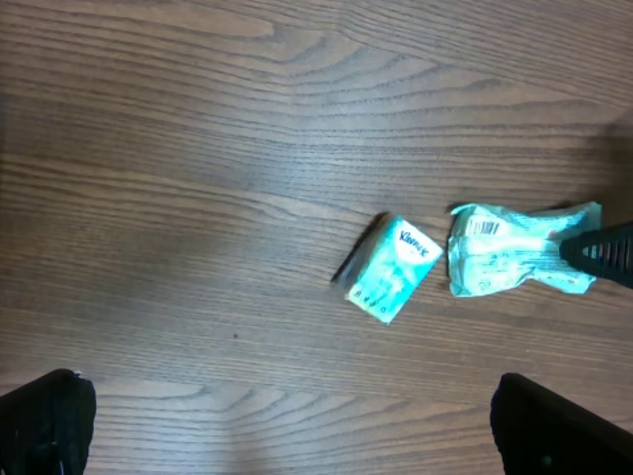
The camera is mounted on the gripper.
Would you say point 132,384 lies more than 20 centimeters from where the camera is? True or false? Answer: True.
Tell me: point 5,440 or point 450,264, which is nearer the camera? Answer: point 5,440
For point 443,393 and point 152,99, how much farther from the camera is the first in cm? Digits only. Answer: 9.9
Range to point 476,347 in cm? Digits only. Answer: 39.4
